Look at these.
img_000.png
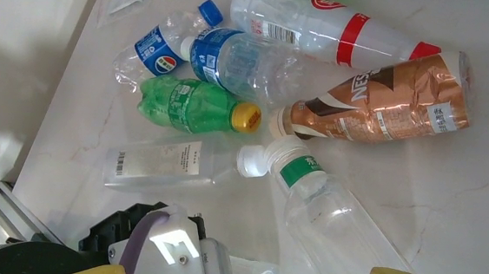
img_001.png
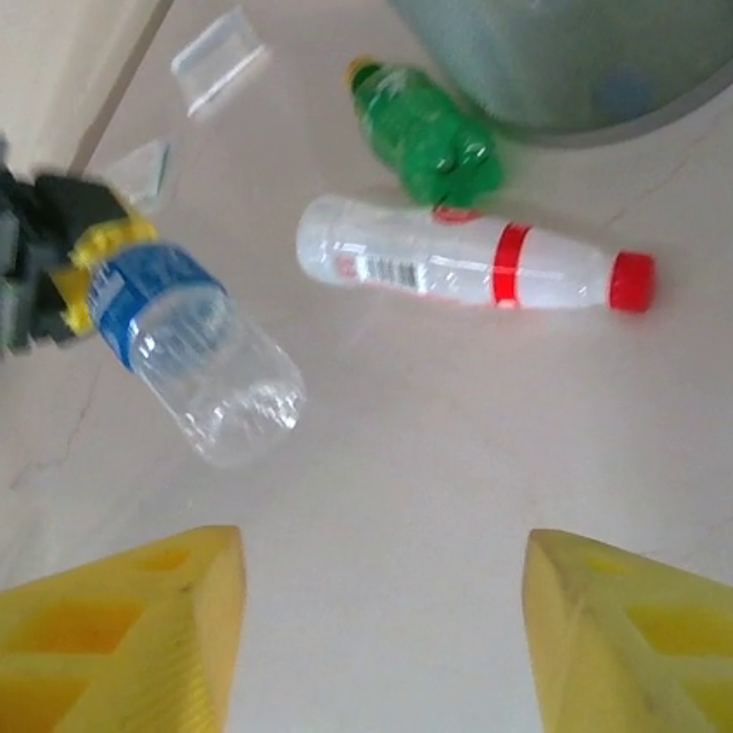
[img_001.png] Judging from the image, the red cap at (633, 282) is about 2.9 centimeters long.
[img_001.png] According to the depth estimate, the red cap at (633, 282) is 32.6 centimeters from the camera.
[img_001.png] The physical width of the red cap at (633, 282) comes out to 1.9 centimeters.
